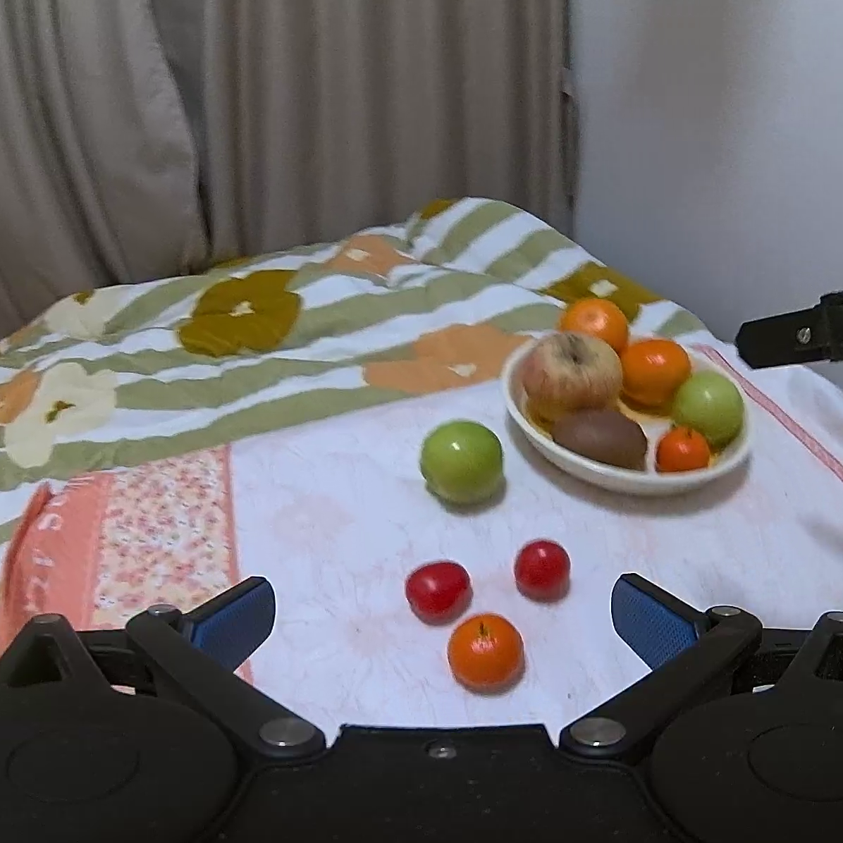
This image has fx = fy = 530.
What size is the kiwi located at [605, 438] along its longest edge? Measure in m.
0.064 meters
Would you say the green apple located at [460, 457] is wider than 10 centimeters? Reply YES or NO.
NO
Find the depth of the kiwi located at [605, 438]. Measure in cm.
32.6 centimeters
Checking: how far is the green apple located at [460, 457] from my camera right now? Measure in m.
0.315 meters
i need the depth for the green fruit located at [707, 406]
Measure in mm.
339 millimeters
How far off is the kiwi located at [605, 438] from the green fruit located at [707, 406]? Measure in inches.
3.5 inches
